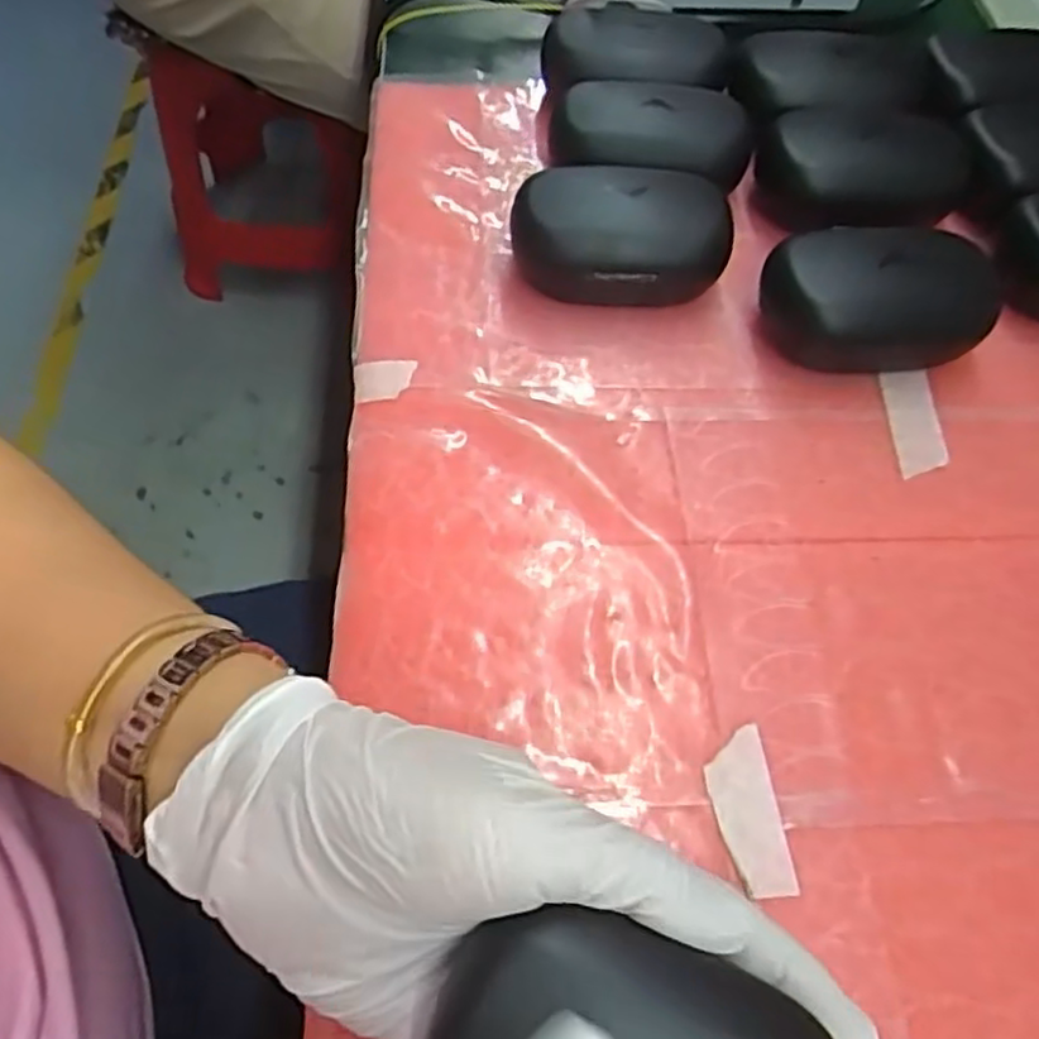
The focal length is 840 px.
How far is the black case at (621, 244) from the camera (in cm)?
34.1
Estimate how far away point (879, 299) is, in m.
0.308
